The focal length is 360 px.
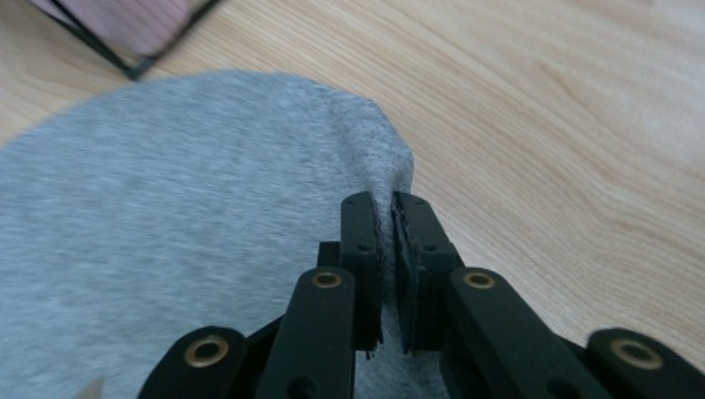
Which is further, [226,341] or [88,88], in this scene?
[88,88]

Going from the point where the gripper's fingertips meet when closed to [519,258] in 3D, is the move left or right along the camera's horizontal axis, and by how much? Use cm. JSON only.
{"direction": "right", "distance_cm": 5.1}

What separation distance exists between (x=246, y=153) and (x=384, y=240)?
64 millimetres

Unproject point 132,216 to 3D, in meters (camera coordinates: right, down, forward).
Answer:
(-0.074, 0.006, 0.121)

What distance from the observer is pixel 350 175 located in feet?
0.39

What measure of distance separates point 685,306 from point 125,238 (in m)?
0.19

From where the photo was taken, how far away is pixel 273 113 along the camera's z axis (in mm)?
135

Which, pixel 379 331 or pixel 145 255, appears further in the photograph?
pixel 145 255

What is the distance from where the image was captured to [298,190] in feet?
0.40

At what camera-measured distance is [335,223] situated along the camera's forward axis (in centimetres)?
11.3

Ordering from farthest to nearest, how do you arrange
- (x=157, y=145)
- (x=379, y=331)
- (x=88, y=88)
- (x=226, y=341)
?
(x=88, y=88), (x=157, y=145), (x=379, y=331), (x=226, y=341)

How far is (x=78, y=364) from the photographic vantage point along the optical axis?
0.365 ft

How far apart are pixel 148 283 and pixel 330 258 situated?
6.2cm

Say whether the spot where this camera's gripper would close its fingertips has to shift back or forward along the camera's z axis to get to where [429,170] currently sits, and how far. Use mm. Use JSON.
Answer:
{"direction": "forward", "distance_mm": 29}

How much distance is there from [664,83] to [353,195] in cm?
14.2

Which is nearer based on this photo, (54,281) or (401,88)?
(54,281)

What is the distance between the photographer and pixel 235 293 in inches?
4.15

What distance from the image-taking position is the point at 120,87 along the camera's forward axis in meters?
0.16

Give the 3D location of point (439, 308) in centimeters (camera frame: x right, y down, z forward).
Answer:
(1.8, 2.3, 7.5)

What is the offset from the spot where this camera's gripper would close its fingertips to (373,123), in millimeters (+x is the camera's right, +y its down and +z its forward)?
(-2, -32, 10)

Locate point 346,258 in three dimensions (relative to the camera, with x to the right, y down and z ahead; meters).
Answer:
(-0.001, 0.013, 0.077)

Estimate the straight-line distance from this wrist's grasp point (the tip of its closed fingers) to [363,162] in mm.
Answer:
19

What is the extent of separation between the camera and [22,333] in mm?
108

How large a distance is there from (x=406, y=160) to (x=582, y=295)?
0.08 metres

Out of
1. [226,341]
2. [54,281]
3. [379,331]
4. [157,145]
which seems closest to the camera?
[226,341]

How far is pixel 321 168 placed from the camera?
0.12 m

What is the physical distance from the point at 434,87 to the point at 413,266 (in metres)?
0.10
